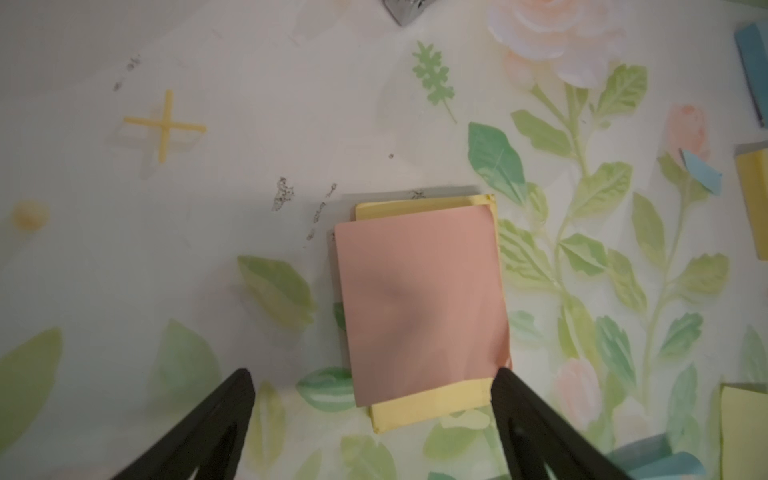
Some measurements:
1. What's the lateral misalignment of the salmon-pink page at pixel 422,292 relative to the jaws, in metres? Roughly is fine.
My estimate is 0.02 metres right.
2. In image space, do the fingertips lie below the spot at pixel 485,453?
No.
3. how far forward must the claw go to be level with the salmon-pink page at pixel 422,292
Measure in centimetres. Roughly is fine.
4 centimetres forward.
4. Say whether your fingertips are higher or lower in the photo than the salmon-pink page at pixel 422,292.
In the photo, the fingertips appear lower than the salmon-pink page at pixel 422,292.
